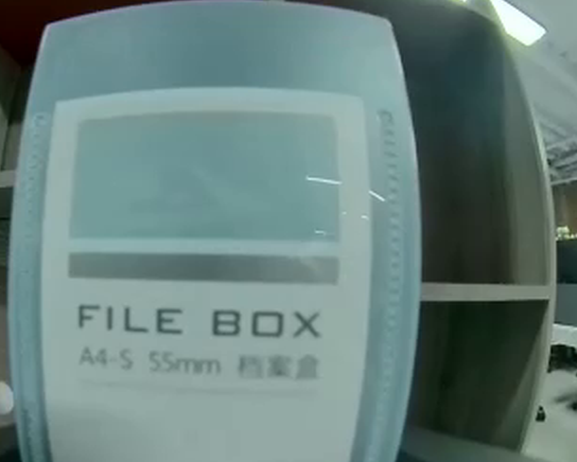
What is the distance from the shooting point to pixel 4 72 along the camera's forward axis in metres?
0.215

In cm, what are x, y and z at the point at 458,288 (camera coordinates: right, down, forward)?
(11.9, 3.6, 19.3)

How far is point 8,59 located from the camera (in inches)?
8.55

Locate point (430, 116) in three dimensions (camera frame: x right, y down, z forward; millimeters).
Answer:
(185, -147, 366)

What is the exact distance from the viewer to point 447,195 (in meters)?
0.354

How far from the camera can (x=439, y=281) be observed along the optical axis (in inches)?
13.21

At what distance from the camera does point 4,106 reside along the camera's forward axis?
0.730 ft

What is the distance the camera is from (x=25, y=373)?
35mm

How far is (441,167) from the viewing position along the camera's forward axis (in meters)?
0.359

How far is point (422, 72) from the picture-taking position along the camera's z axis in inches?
14.39

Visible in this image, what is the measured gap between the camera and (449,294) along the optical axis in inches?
7.53
